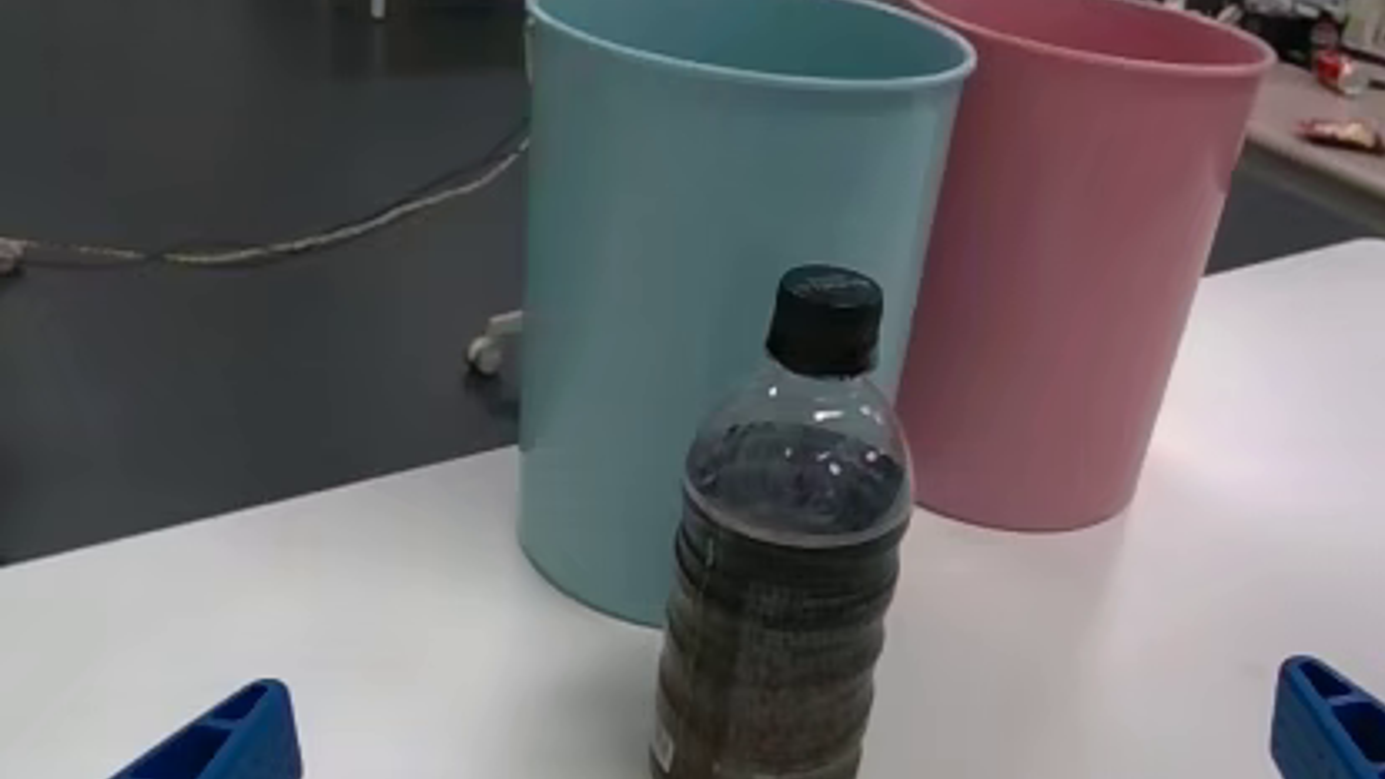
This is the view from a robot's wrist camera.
Camera directions only: what left/right, up/down and forward/back move takes the bottle at pixel <794, 519> to the pink bin at pixel <1078, 208>? (in mm)

115 mm right, 103 mm up, 174 mm forward

Is the pink bin at pixel <1078, 208> on the right-hand or left-hand side of the light blue bin at pixel <670, 165> in this picture?

right

Tell me the move, in the camera's own directions (left/right, up/down, forward/back), that brings the light blue bin at pixel <670, 165> to where the black cap at pixel <817, 319> is. (in mm)

47 mm right, 51 mm down, 70 mm back

Please say whether the black cap at pixel <817, 319> is too wide for gripper fingers that open to 70 mm.

no

